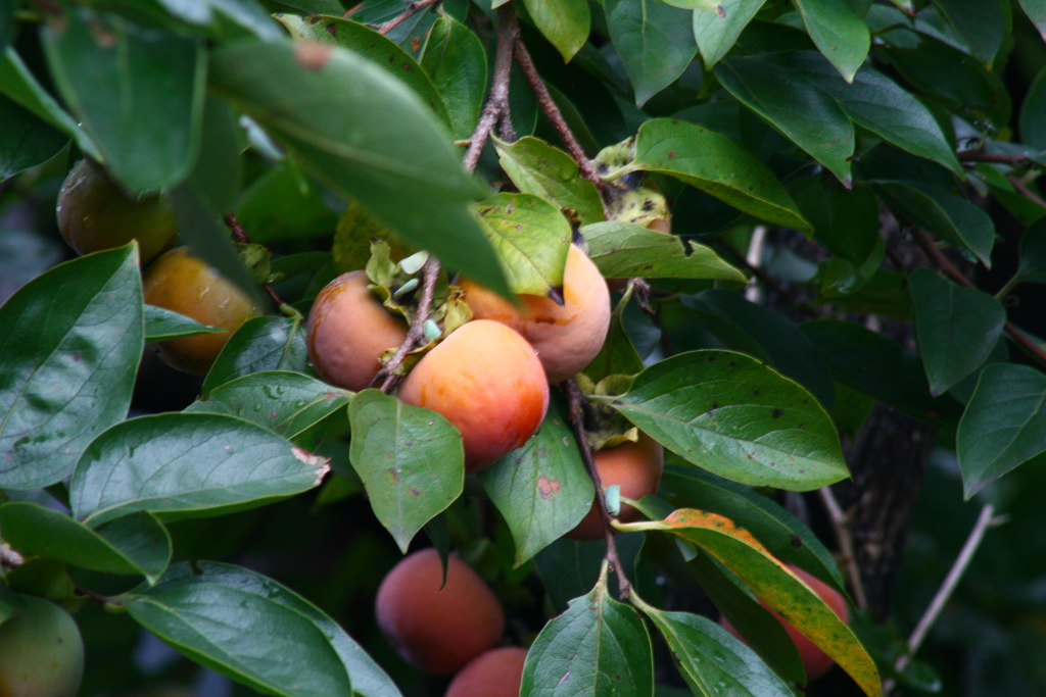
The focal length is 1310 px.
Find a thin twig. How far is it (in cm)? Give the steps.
Location: (592, 471)
Endpoints: (569, 380), (625, 599)
Apparent size = √((625 - 569)² + (599 - 380)²) = 226 px
Real size ≈ 10.6 cm
Depth = focal length · real size / apparent size = 1310 · 10.6 / 226 = 61.4 cm
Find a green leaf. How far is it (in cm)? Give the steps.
Location: (364, 142)
Endpoints: (234, 42), (507, 287)
Apparent size = √((507 - 234)² + (287 - 42)²) = 367 px
Real size ≈ 10.8 cm
Depth = focal length · real size / apparent size = 1310 · 10.8 / 367 = 38.6 cm
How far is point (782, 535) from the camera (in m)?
0.657
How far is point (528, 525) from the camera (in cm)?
56.3
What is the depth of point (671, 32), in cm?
66.2
